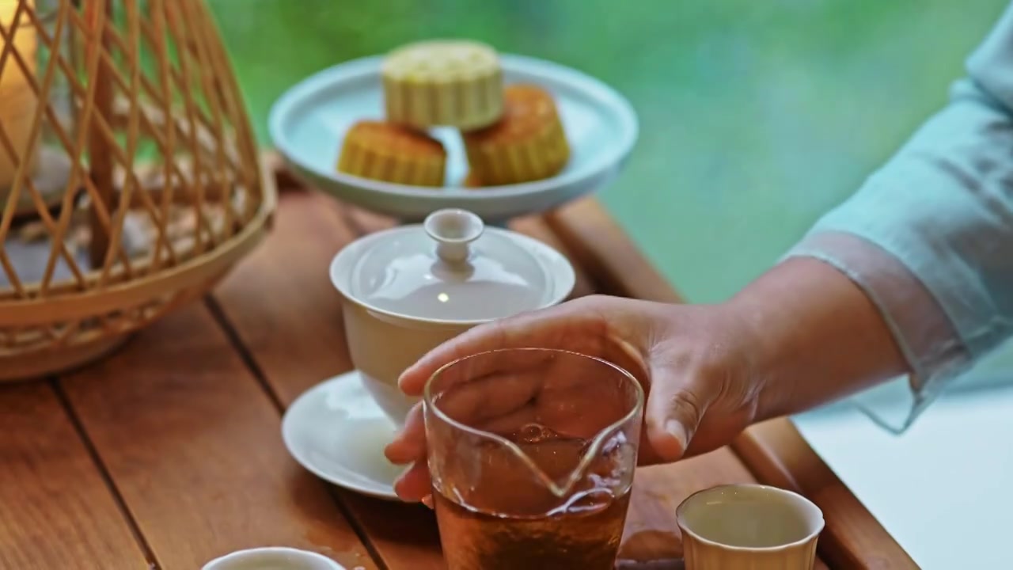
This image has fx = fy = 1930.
**Along the viewing direction, how far away is the white porcelain plate located at (362, 97), in centimetres? Round it.**
108 cm.

**I'm trying to tell which is farther from the camera, pixel (549, 328) or pixel (172, 339).**
Pixel (172, 339).

**How far does the camera sit from the gaiwan lid, in centimetres? Round it.**
76 cm.

